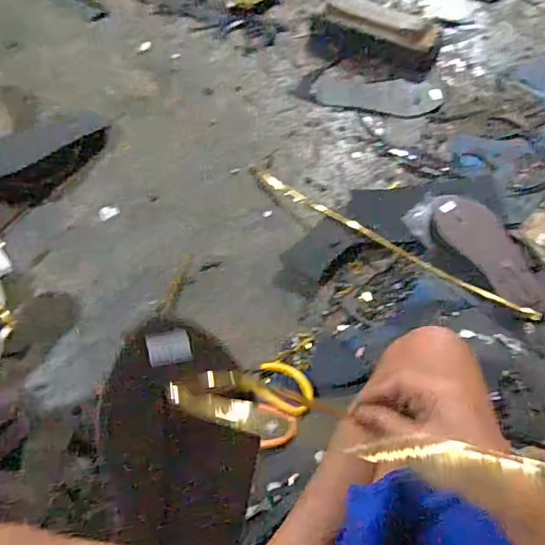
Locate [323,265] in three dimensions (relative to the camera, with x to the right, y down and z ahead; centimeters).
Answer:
(8.3, -1.0, 75.8)

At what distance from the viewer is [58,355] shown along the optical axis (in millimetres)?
729

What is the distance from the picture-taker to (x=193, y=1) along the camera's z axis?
1083 mm

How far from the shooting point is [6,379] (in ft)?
2.240

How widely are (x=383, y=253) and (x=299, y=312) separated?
0.159 m

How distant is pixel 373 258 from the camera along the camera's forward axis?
73.8cm

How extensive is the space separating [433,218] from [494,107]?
303 mm

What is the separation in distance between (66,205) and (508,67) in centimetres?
82.0

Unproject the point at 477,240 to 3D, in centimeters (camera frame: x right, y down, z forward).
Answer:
(32.0, -4.9, 73.0)

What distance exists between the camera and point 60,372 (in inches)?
28.12

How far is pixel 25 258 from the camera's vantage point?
765mm

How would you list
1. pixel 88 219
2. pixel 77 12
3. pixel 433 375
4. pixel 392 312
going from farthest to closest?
pixel 77 12
pixel 88 219
pixel 392 312
pixel 433 375

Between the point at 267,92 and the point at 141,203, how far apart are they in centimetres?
32.2

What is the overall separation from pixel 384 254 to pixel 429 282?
0.264ft

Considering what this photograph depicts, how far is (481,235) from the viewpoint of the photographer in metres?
0.732

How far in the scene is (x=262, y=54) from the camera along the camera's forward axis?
100.0 cm

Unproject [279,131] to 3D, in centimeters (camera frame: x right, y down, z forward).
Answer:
(1.8, -24.5, 89.3)

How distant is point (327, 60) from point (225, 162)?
0.308m

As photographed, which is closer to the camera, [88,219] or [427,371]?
[427,371]

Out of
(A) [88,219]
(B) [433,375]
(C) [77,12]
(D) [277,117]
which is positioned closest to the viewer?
(B) [433,375]

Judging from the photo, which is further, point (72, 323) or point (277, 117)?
point (277, 117)

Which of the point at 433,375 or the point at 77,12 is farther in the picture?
the point at 77,12

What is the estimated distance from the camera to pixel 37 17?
107.4 centimetres
